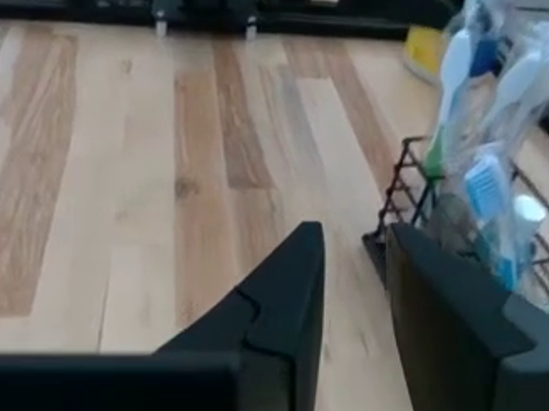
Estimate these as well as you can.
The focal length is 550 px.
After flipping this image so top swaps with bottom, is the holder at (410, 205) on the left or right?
right

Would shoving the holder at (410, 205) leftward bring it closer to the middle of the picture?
yes

